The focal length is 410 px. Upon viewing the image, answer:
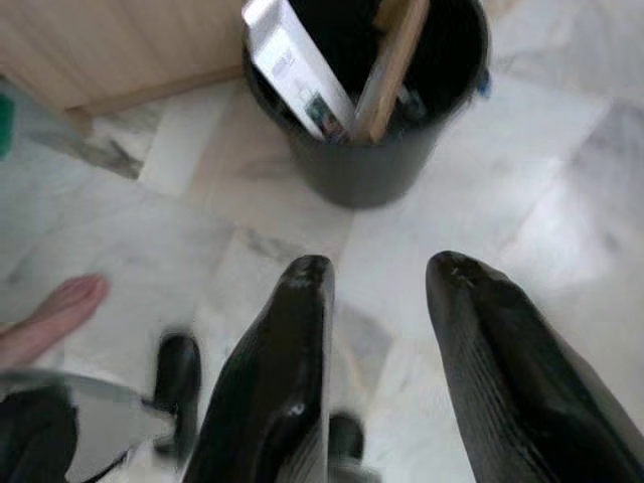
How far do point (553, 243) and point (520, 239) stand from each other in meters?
0.054

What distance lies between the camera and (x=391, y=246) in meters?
0.705

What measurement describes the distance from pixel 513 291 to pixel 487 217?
67.3 centimetres

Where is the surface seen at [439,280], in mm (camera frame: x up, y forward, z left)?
(-10, 91, -26)

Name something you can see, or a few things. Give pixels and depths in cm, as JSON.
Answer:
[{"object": "brown cardboard strip", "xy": [394, 60], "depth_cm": 47.3}, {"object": "white printed carton", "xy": [297, 71], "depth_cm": 52.9}]

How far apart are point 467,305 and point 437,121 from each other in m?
0.421

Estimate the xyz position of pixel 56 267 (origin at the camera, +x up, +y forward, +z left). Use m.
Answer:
(-0.059, 0.775, 0.505)

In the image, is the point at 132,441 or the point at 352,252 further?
the point at 352,252

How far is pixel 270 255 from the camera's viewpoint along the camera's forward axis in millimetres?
722

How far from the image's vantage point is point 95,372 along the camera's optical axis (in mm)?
699

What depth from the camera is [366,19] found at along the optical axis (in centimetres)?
58.2

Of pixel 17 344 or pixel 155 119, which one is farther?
pixel 155 119

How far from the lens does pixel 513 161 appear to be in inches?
28.10

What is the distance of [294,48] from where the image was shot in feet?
1.719

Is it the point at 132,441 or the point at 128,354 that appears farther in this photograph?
the point at 128,354

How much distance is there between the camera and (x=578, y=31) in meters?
0.759

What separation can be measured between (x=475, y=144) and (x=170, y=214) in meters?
0.572

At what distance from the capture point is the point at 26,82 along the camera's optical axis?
657 mm
